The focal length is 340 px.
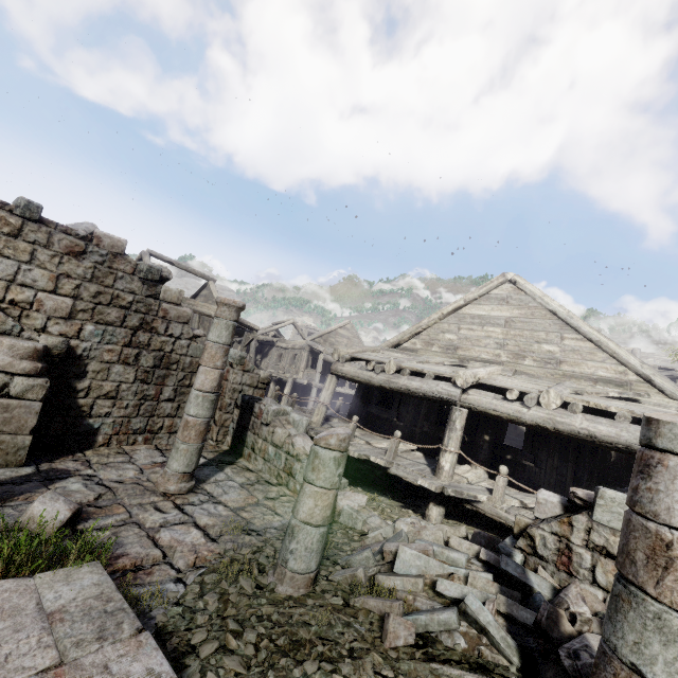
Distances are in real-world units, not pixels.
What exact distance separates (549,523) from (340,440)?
3368 millimetres

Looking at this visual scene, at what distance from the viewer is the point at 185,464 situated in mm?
6645

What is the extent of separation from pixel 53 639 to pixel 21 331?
18.6ft

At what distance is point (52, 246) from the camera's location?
6770mm

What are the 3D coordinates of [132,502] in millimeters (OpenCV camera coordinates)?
(-3583, 2846, 5895)

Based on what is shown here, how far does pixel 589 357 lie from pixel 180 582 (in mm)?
10135

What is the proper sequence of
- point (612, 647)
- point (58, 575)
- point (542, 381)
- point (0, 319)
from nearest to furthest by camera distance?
point (612, 647), point (58, 575), point (0, 319), point (542, 381)

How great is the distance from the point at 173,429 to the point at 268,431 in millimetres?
2580

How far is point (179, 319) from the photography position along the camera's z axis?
8.80 meters

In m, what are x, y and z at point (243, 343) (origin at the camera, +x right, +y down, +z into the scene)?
(-5.95, 0.30, 21.03)

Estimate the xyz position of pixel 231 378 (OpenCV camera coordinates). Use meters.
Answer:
(-3.17, 1.17, 9.99)

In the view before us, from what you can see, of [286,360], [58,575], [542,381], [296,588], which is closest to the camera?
[58,575]

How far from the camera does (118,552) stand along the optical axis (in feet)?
14.8

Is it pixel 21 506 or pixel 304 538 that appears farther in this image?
pixel 21 506

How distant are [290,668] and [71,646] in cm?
187

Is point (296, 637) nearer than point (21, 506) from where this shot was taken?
Yes

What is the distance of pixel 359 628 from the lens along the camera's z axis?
152 inches

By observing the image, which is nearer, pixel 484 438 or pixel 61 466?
pixel 61 466

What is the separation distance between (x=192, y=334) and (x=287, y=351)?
2051 centimetres

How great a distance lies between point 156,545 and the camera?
4887 millimetres

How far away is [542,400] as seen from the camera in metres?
7.41

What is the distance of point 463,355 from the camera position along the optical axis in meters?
11.2

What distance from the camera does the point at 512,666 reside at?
3.49 m
